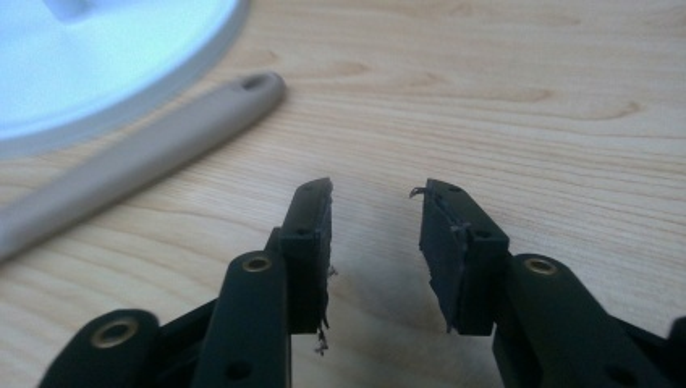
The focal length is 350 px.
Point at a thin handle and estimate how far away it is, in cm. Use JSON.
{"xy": [138, 154], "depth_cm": 14.2}
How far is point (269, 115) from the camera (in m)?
0.162
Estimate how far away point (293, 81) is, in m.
0.173
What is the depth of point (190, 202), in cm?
14.0
